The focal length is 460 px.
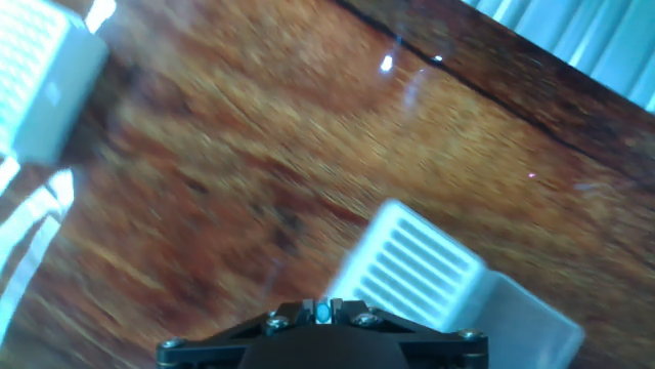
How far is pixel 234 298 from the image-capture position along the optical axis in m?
0.408

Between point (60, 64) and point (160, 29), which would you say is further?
point (160, 29)

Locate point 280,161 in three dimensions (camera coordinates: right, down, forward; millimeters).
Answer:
(-45, -17, 417)

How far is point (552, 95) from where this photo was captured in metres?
0.421

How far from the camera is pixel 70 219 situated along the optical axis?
0.412 m

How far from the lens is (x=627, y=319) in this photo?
15.98 inches

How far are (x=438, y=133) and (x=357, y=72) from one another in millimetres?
92

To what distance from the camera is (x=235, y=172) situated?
41.6 cm

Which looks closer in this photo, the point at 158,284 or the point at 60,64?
the point at 60,64

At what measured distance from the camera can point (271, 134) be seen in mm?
418

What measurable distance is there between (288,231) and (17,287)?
242 millimetres

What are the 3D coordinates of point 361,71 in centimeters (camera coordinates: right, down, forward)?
(2.8, -10.0, 42.3)

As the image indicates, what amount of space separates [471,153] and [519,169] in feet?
0.148

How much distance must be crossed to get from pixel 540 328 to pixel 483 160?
6.03 inches

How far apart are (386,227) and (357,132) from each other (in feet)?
0.333

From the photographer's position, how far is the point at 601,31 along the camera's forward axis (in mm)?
426

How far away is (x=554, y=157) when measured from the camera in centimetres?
41.7

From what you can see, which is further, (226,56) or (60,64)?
(226,56)

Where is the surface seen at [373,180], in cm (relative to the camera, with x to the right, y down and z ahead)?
(3.8, 0.1, 41.5)

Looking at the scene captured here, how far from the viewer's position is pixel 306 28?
425mm

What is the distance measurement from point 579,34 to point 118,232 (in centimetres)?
45.4
